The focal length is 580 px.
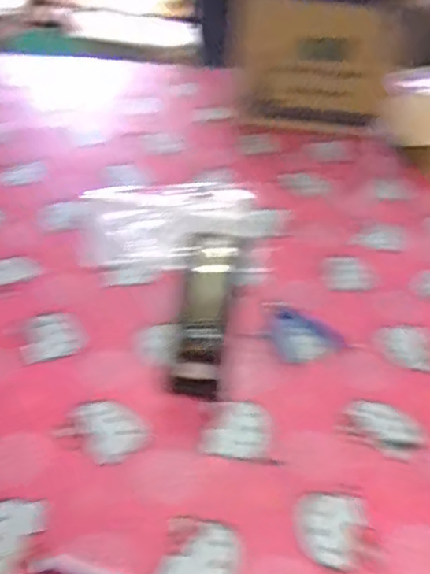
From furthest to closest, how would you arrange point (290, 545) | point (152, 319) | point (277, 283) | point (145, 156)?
point (145, 156) → point (277, 283) → point (152, 319) → point (290, 545)

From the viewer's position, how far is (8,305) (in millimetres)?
759

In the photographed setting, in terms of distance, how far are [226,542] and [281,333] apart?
290 millimetres

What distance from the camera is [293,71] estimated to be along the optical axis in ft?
3.636

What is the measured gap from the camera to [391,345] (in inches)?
30.68

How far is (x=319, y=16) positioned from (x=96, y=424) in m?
0.822

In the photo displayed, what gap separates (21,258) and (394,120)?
32.15 inches

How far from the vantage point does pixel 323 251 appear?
0.899 m

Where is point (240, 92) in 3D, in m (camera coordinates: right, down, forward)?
(0.050, -0.378, 1.153)

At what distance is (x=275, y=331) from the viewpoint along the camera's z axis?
0.765 metres

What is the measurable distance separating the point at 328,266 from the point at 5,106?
77.4 centimetres

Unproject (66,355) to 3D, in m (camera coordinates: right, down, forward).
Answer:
(-0.183, 0.084, 0.712)

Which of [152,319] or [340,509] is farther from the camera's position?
[152,319]

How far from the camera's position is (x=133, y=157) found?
1072mm

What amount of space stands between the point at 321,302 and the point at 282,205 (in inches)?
9.53

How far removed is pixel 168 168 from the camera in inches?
42.59

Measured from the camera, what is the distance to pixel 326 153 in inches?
43.68

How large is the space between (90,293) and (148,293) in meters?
0.078

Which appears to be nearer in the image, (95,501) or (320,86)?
(95,501)

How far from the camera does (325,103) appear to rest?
1164 mm

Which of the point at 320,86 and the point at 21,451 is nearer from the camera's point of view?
the point at 21,451

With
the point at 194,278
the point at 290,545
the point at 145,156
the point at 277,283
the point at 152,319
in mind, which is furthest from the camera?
the point at 145,156

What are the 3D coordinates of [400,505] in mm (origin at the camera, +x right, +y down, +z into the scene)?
(196, 230, 607)
